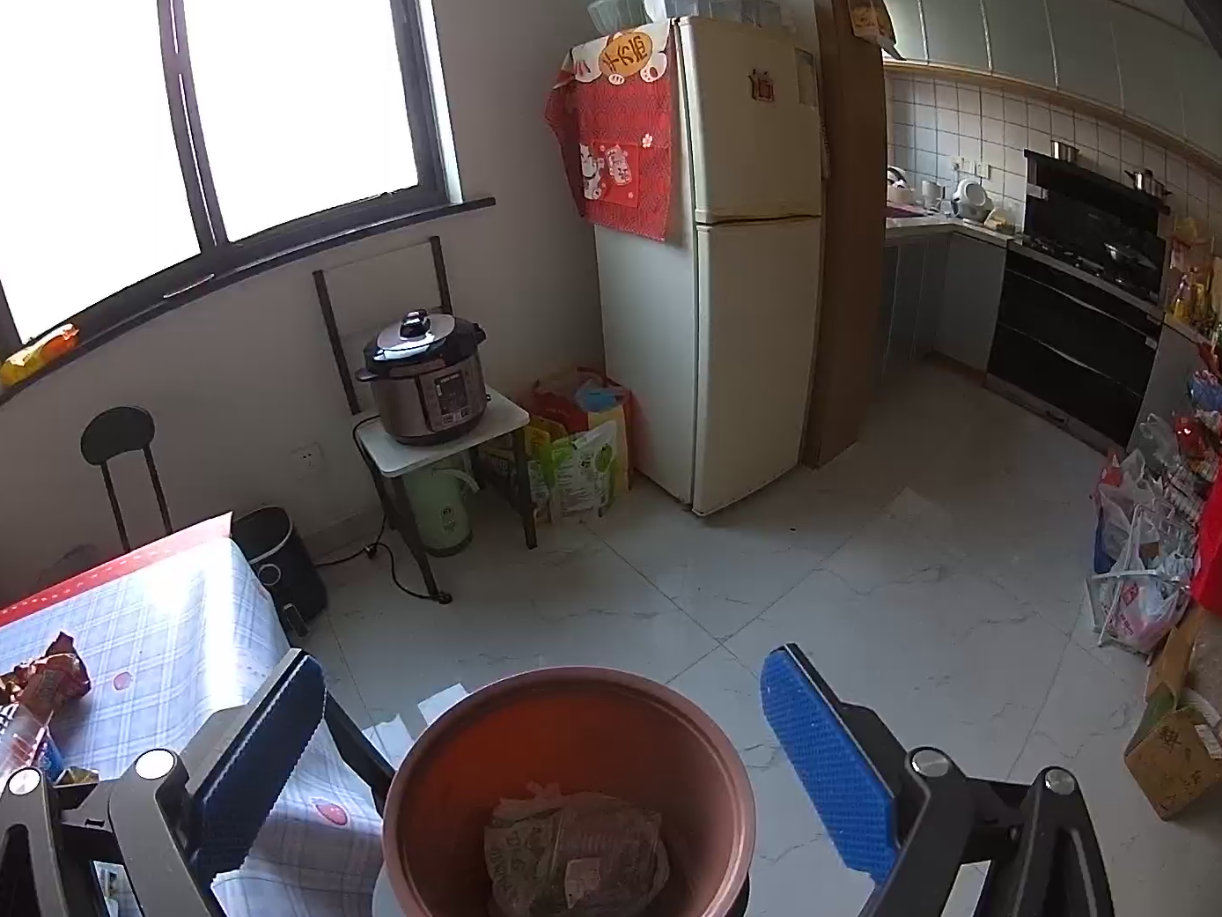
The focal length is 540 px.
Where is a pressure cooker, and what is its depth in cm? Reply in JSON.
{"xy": [423, 377], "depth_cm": 117.0}
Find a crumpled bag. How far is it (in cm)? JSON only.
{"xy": [577, 866], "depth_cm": 43.2}
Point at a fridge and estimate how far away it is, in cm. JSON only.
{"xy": [726, 262], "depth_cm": 115.3}
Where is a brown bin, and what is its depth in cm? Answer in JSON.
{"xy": [568, 817], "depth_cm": 47.3}
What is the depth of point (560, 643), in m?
1.321
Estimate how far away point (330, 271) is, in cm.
129.5
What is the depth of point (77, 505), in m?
1.134
